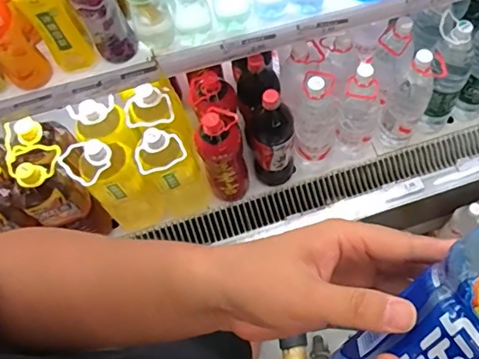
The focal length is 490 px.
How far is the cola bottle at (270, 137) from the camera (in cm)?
103.8
